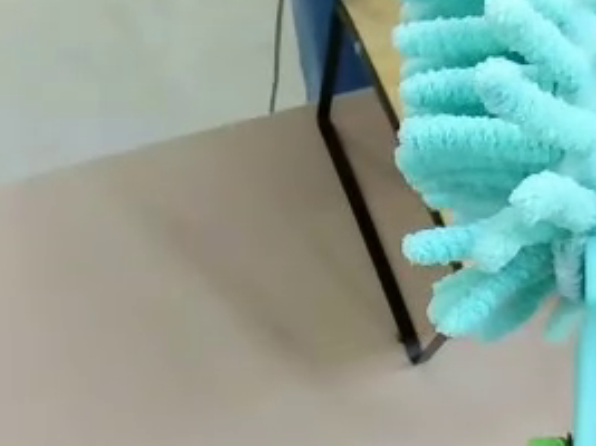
Is the duster at pixel <561, 16> farther from the camera than the surface at <358, 7>?
(A) No
(B) Yes
Answer:
(A)
Depth reading at the surface at <360, 154>?
(A) 366 millimetres
(B) 662 millimetres
Answer:
(B)
For this image, determine the depth of the surface at <266, 177>.
(A) 308 millimetres
(B) 631 millimetres
Answer:
(B)
distance the surface at <266, 177> and the duster at pixel <561, 16>
(A) 1294 millimetres
(B) 2105 millimetres
(C) 795 millimetres
(D) 488 millimetres
Answer:
(D)
Need the farther of the surface at <12, 337> and the surface at <335, 146> from the camera.
(A) the surface at <335, 146>
(B) the surface at <12, 337>
Answer:
(A)
Measure the surface at <360, 154> to the surface at <12, 337>, straight line.
(A) 314 millimetres
(B) 173 millimetres
(C) 572 millimetres
(D) 1040 millimetres
Answer:
(A)
Give me the direct distance from the surface at <358, 7> to the surface at <228, 286>.
(A) 235 millimetres
(B) 111 millimetres
Answer:
(A)
Please give distance of the surface at <335, 146> from the surface at <539, 346>.
(A) 233 millimetres
(B) 72 millimetres
(C) 158 millimetres
(D) 107 millimetres
Answer:
(A)
